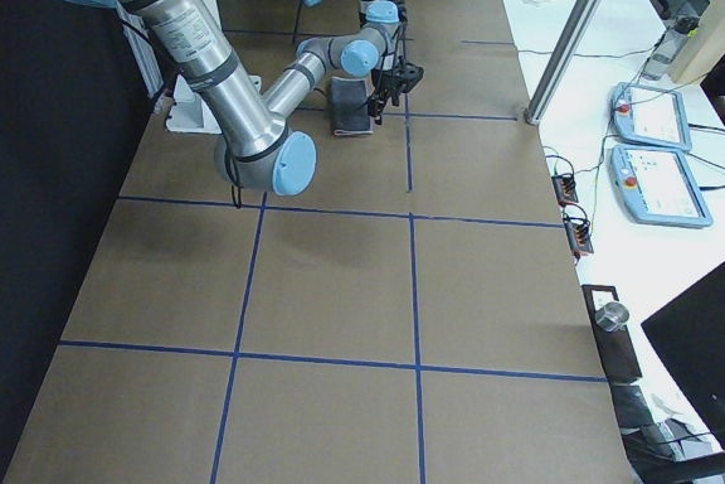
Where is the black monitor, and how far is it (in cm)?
(690, 333), 88.1 cm
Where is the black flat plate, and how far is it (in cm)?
(617, 351), 106.4 cm
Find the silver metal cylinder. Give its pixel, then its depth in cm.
(612, 315), 108.5 cm
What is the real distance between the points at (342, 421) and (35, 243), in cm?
79.8
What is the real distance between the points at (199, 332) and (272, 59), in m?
0.993
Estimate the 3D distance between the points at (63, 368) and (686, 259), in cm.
160.1
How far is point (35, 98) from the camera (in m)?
1.011
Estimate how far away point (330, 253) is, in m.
1.172
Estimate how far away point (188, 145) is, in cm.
138.4
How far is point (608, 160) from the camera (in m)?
1.476
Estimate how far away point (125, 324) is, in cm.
105.9
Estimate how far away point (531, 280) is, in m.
1.125
